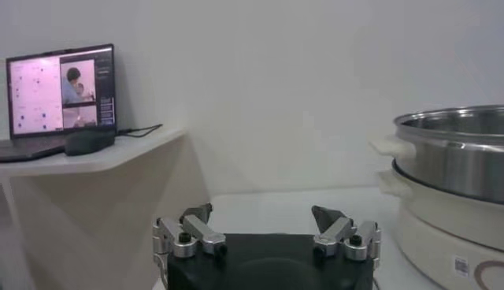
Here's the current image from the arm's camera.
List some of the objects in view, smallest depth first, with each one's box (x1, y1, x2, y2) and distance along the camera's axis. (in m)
stainless steel steamer pot: [371, 106, 504, 204], 0.287 m
white electric cooker: [371, 106, 504, 290], 0.302 m
black computer mouse: [65, 130, 116, 156], 0.492 m
black laptop: [0, 44, 117, 162], 0.744 m

